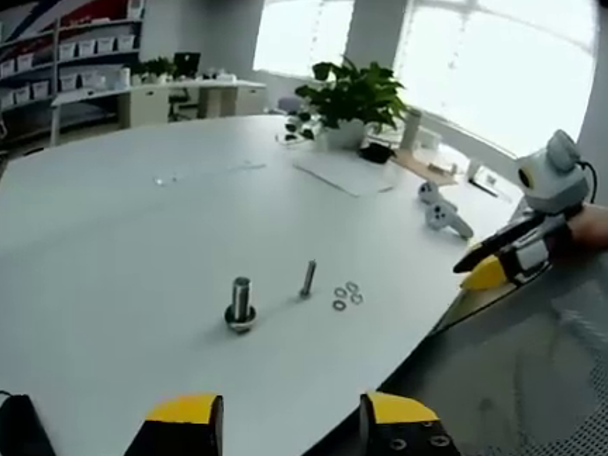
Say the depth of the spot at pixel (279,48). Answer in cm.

368.2 cm

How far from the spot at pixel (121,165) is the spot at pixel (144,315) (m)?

0.541 m

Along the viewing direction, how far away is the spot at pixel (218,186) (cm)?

63.7 cm

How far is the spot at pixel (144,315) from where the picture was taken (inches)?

12.2 in

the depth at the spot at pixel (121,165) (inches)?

26.5 in

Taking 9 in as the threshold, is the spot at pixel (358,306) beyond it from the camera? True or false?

true

